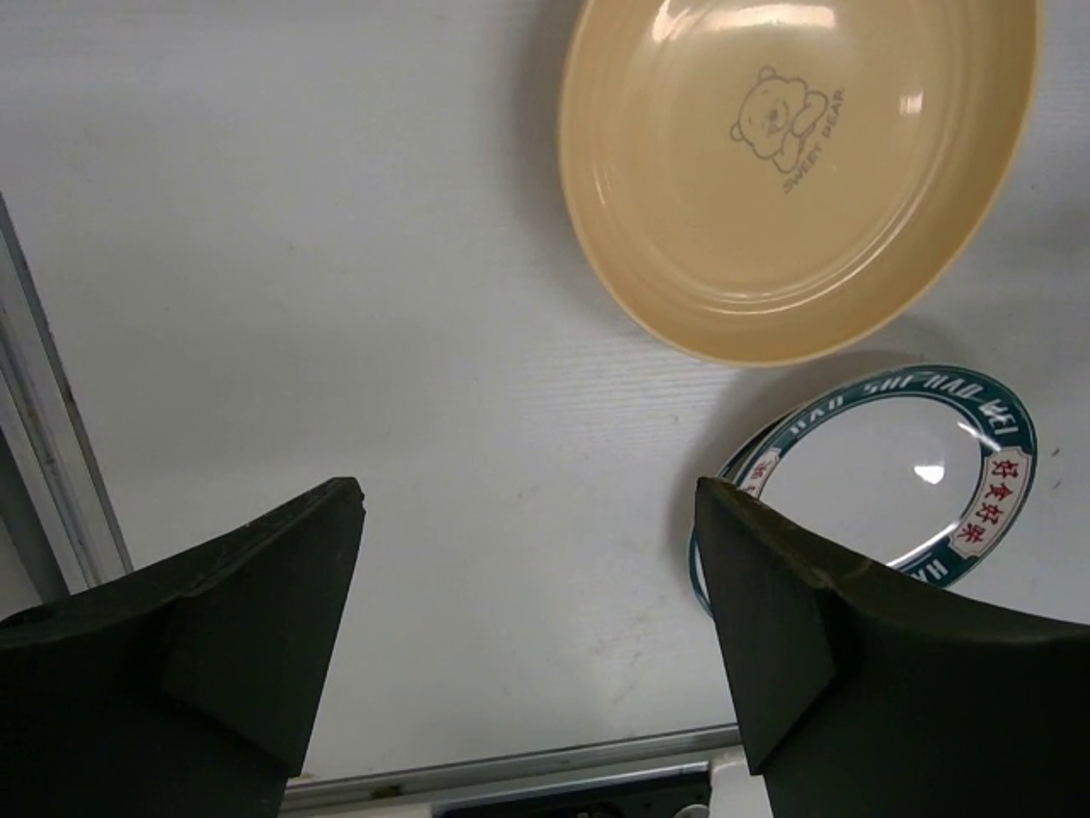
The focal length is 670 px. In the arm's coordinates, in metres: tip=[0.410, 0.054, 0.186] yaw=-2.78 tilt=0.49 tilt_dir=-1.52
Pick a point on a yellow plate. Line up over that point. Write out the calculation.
Yellow plate: pixel (780, 166)
Spot straight below the gripper: (477, 303)
Error right in the image ≈ 0.134 m
Error up in the image ≈ 0.056 m
Image right, in the arm's axes = (cos(yaw), sin(yaw)) = (cos(-2.78), sin(-2.78)) = (-0.935, -0.354)
Image up, in the arm's axes = (-sin(yaw), cos(yaw)) = (0.354, -0.935)
Move = error right · image right + error up · image up = 0.134 · (-0.935, -0.354) + 0.056 · (0.354, -0.935) = (-0.105, -0.100) m
New position = tip + move = (0.410, 0.054) + (-0.105, -0.100) = (0.305, -0.046) m
Distance to move = √((-0.105)² + (-0.100)²) = 0.145 m
Lined up before moving (within 0.02 m)? 0.145 ≥ 0.02, so no
